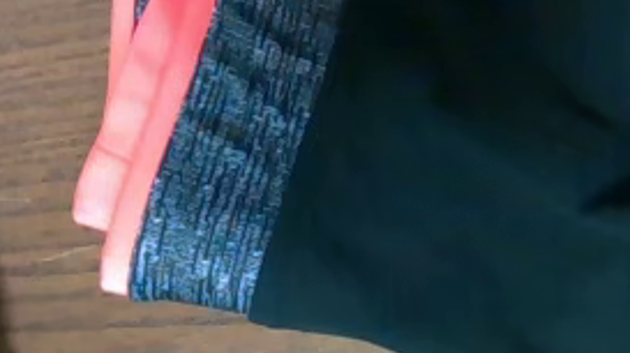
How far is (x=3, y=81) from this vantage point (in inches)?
10.82

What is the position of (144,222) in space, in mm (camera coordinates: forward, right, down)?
(228, -50, 14)

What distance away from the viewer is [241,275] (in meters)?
0.231

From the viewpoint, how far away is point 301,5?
0.792ft

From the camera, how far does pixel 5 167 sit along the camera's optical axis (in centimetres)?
27.1

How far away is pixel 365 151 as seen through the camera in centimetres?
23.6

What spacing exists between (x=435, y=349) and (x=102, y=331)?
4.45 inches

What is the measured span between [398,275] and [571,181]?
6.2 centimetres

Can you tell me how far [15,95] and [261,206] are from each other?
0.334ft

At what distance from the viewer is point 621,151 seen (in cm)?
23.3

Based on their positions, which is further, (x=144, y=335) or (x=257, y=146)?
(x=144, y=335)

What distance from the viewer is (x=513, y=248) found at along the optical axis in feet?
0.755

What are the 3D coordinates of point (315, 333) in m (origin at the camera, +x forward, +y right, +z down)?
(0.239, 0.000, 0.050)

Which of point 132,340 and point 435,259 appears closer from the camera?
point 435,259

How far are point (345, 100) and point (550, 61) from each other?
0.221ft

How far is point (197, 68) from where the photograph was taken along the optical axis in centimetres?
23.4

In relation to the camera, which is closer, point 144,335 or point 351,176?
point 351,176

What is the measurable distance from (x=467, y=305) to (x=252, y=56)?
101 mm

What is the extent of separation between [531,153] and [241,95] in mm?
92

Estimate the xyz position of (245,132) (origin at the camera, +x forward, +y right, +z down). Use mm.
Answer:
(234, -20, -13)

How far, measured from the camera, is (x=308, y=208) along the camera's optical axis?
0.235 metres
